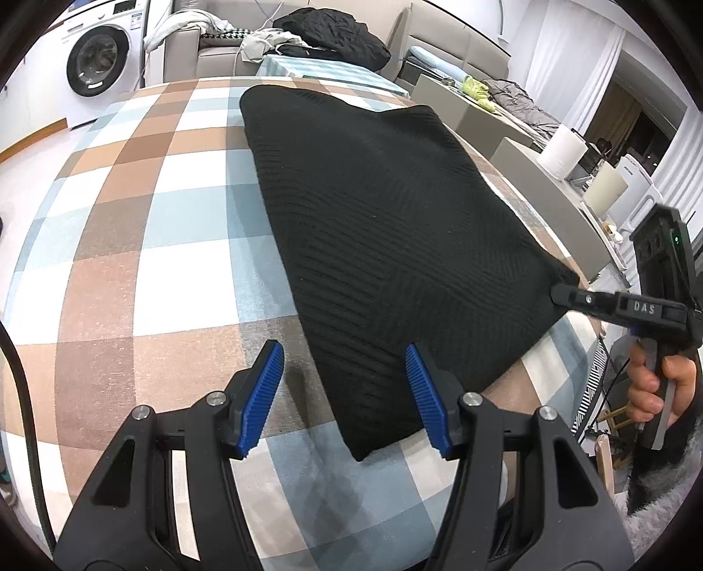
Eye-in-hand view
- Checking: how far is the black knit sweater at <395, 246> from my camera right now? Answer in a sentence.
- I'd say 18.9 centimeters.
- Say how far the worktop at <131, 229> is from the black knit sweater at <395, 246>. Tell me briefly.
- Looks like 20.7 centimeters.
- Which is farther away in this picture, the worktop at <131, 229> or the point at <296, 382>? Answer in a sentence.
- That's the worktop at <131, 229>.
- Is the distance from the camera to the point at <338, 89> greater than the distance to the point at <303, 54>?
- No.
- Of the point at <506, 375> and the point at <143, 271>, is the latter farther from the camera?
- No.
- Work out how far the point at <471, 375> is from the camera's viewpoint. Tell me briefly.
- Roughly 15.6 centimeters.
